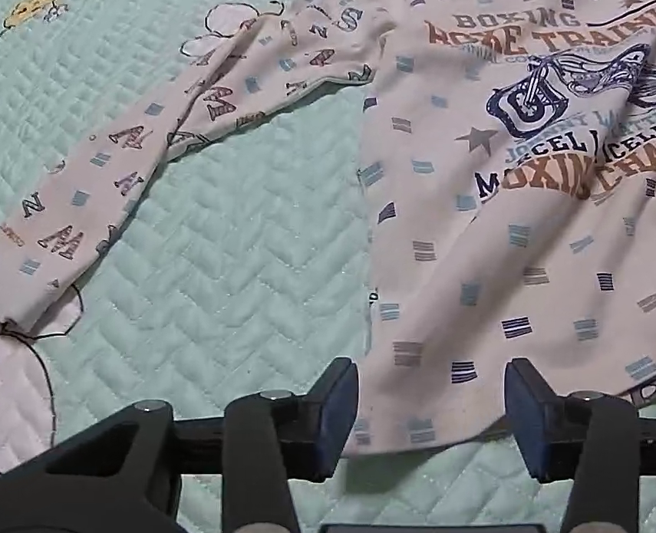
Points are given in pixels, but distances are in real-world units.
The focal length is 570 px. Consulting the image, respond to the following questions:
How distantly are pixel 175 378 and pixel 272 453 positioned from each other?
193 millimetres

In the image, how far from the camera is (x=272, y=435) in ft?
0.298

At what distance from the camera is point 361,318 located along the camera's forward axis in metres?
0.273

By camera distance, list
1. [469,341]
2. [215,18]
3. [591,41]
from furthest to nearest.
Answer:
[215,18]
[591,41]
[469,341]

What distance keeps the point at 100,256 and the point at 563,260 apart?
258mm

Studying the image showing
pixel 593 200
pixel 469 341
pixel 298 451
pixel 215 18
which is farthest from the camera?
pixel 215 18

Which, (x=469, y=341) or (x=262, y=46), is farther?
(x=262, y=46)

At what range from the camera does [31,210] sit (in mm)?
347

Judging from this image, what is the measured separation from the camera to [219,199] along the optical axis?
334 mm

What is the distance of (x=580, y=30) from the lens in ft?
1.328

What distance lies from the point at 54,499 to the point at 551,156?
311mm

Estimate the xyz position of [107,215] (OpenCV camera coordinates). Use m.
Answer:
(-0.137, -0.029, 0.337)

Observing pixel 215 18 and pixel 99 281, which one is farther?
pixel 215 18

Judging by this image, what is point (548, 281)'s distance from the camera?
26.9 centimetres

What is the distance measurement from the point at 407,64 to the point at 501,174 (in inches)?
4.74

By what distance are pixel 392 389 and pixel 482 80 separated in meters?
0.232

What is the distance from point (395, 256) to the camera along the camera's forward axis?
29.1 centimetres

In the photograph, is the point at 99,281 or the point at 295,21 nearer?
the point at 99,281

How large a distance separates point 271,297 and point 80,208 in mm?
152

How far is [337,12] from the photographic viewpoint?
452 mm

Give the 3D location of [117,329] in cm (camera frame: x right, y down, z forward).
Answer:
(-11.1, 3.3, 28.6)

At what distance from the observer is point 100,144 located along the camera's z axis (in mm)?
378

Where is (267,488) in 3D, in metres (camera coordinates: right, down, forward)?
(-0.009, 0.031, 0.076)
